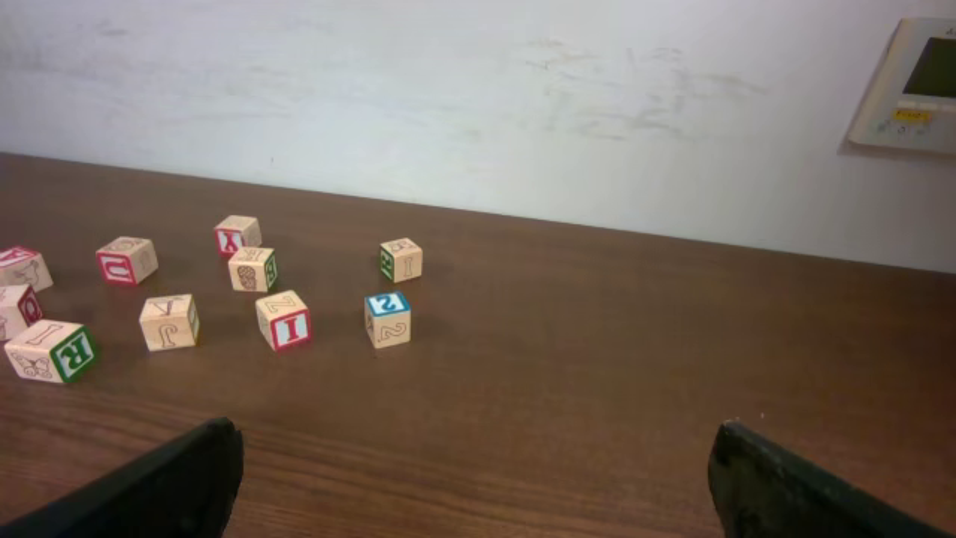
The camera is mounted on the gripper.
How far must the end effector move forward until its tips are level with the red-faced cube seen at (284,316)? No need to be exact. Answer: 24 centimeters forward.
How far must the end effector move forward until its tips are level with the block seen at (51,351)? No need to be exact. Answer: 19 centimeters forward.
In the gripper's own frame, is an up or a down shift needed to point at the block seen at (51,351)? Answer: The gripper should go down.
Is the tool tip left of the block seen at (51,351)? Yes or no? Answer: no
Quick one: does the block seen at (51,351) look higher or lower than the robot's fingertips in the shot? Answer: The block seen at (51,351) is higher in the shot.
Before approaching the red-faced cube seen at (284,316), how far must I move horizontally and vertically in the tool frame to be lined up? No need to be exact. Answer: Move 14 centimeters left and 11 centimeters down.
